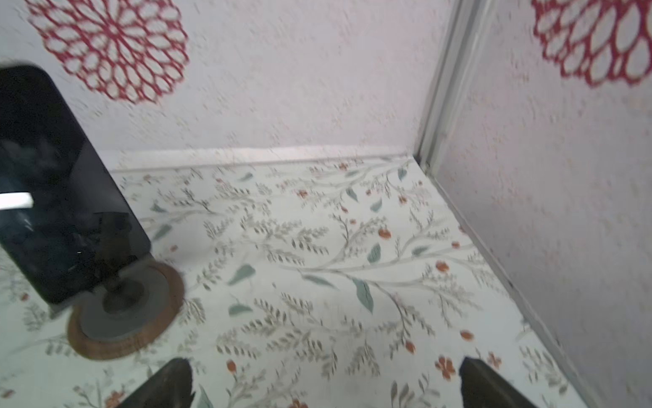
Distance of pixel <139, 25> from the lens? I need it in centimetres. 36.0 cm.
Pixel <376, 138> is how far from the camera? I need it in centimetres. 50.8 cm.
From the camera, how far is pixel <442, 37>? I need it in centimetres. 42.0 cm.
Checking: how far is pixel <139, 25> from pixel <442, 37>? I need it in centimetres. 41.0 cm.
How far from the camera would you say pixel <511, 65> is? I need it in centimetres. 34.9 cm.
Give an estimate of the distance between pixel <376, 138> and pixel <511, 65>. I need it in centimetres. 21.6 cm.
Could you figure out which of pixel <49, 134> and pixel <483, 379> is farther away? Pixel <49, 134>.
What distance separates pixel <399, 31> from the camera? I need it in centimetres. 41.1 cm.
